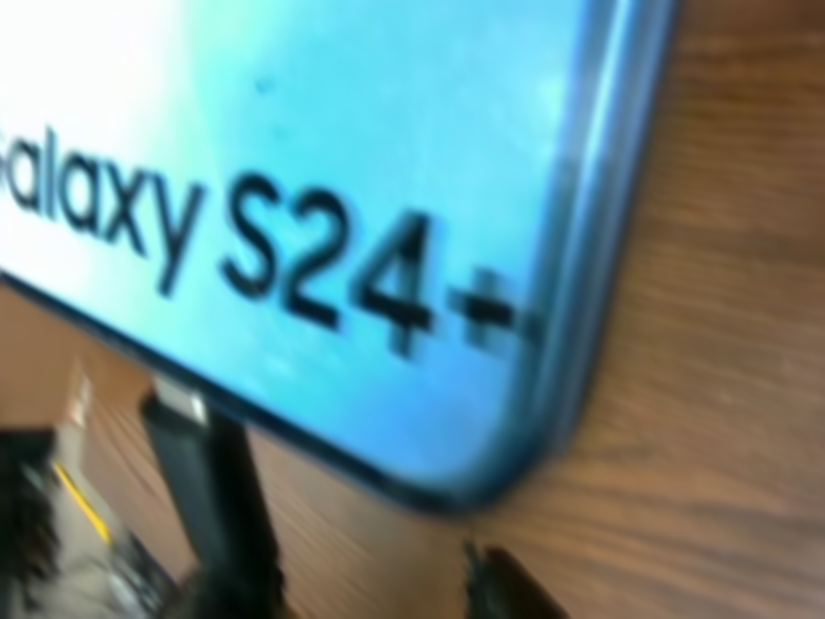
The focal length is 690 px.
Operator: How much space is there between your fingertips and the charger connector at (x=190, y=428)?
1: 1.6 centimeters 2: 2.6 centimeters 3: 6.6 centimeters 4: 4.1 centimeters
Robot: 4
